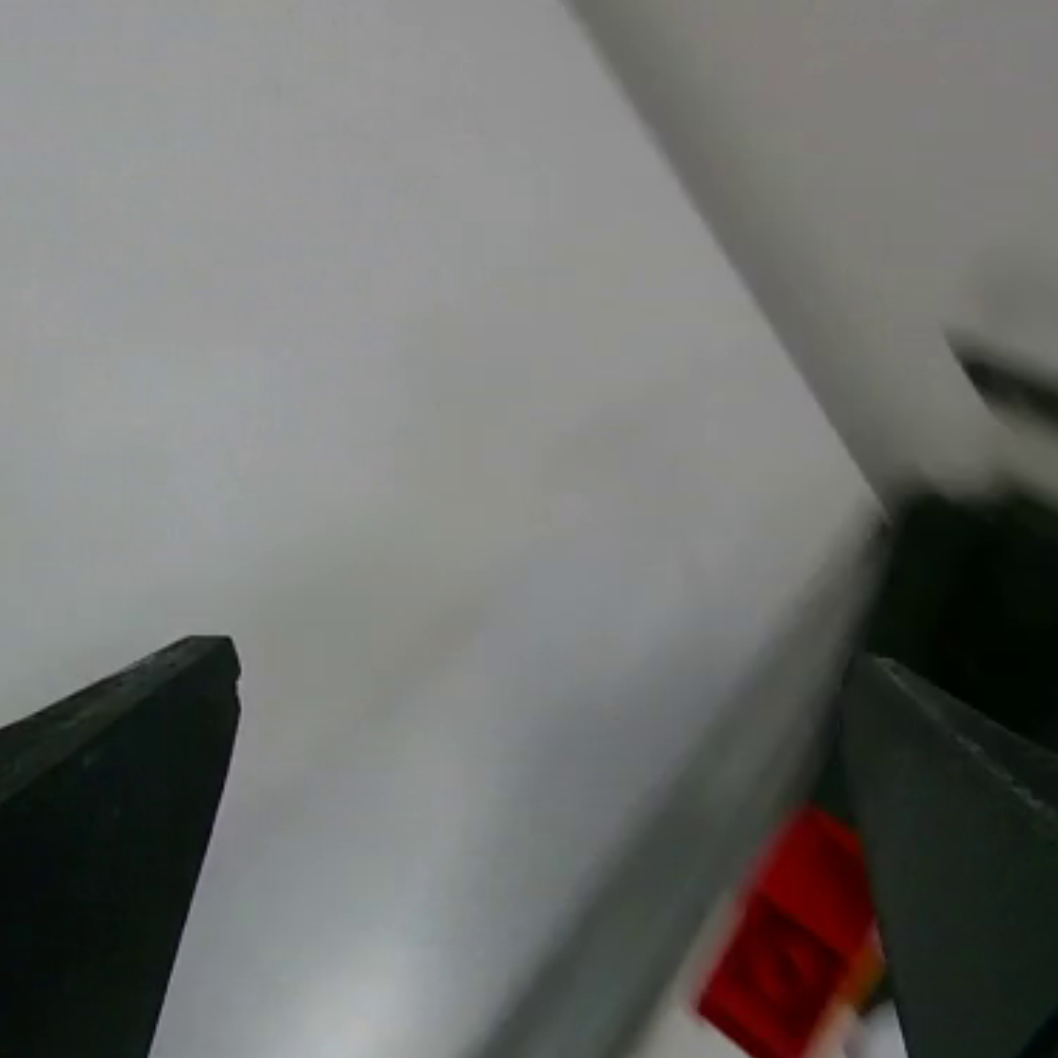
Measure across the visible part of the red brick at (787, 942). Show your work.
Physical size ≈ 3.2 cm
Endpoints: (738, 919), (859, 976)
Apparent size = sqrt((859 - 738)^2 + (976 - 919)^2) = 134 px
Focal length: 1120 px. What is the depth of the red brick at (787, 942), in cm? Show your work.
Depth = focal length * physical size / apparent size = 1120 * 3.2 / 134 = 26.7 cm
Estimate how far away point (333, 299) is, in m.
0.53
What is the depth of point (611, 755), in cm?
55.8
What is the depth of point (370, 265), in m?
0.56
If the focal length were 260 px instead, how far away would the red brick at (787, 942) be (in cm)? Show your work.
Depth = focal length * physical size / apparent size = 260 * 3.2 / 134 = 6.2 cm
